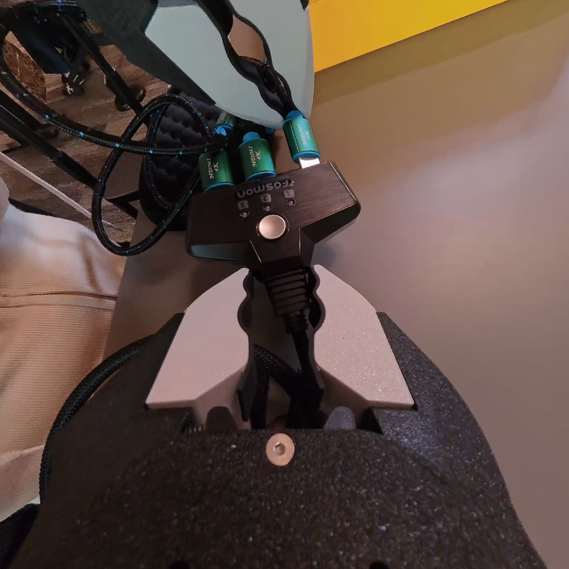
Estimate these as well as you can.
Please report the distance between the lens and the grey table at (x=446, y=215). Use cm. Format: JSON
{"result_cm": 15.5}

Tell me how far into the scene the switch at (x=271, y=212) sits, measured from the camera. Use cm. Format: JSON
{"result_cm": 13.0}

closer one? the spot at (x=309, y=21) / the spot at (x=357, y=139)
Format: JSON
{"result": "spot at (x=309, y=21)"}

